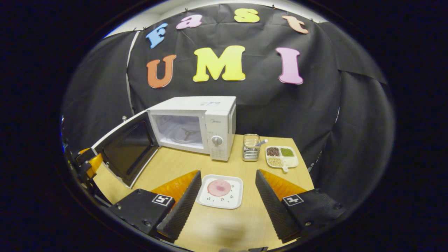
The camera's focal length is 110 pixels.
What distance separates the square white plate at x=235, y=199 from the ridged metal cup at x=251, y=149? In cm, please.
27.0 cm
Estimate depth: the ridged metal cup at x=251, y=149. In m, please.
0.501 m
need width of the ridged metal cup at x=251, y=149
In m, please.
0.082 m
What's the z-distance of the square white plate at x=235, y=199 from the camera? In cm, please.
29.8 cm
